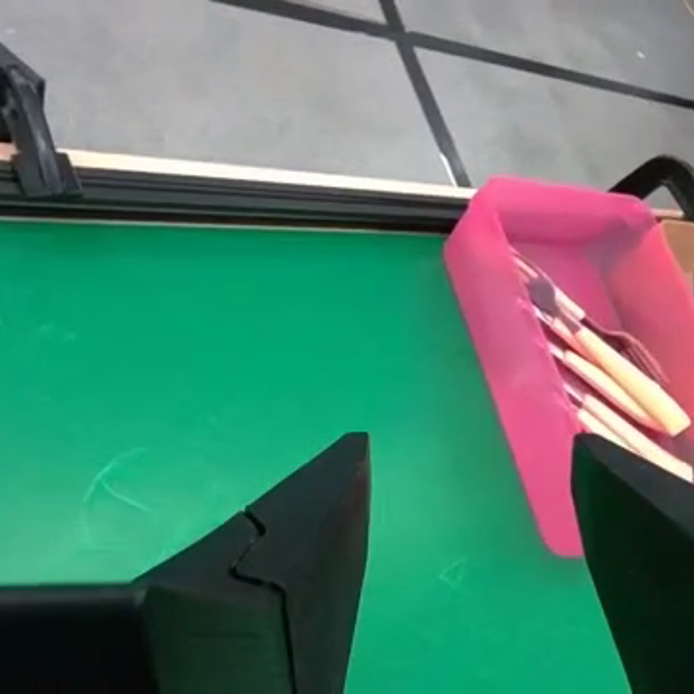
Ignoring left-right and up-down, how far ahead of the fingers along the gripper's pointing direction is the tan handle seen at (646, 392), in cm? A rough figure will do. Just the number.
35
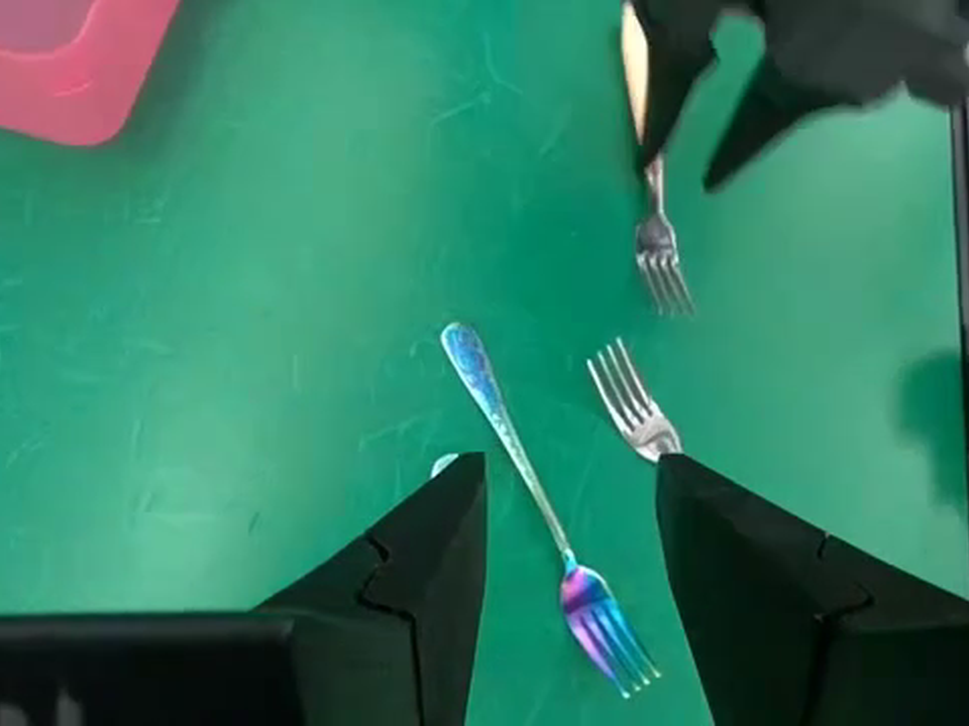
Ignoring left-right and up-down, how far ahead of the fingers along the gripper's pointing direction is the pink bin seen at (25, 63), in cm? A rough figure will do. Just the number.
16
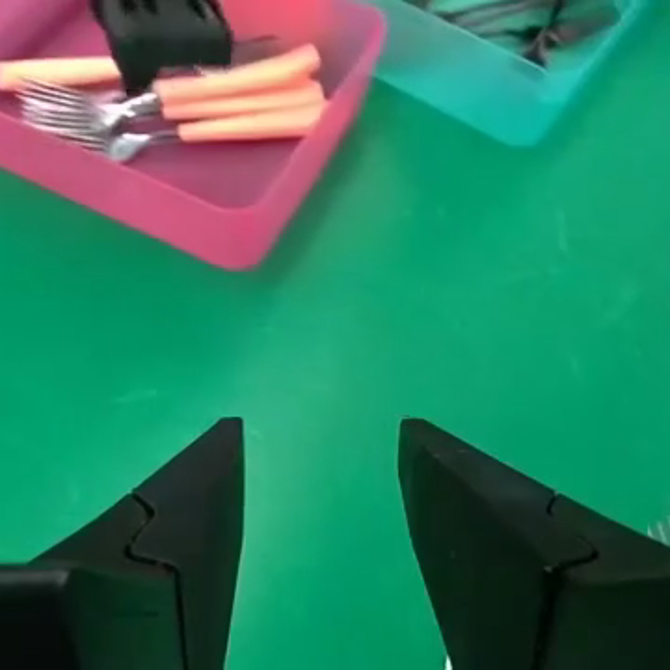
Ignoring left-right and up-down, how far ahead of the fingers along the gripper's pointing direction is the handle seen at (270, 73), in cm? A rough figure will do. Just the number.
35
